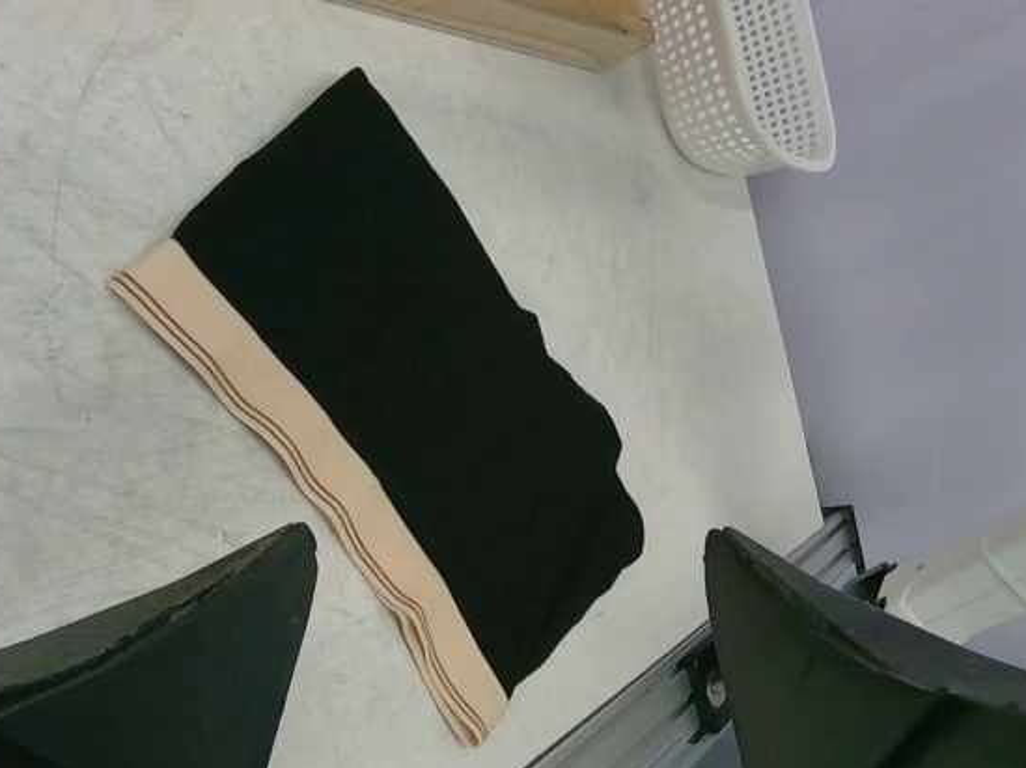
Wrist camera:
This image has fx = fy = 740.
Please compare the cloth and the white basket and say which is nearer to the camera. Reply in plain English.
Looking at the cloth and the white basket, what sits nearer the lens is the cloth.
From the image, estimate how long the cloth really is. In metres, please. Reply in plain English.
The real-world length of the cloth comes to approximately 0.320 m.
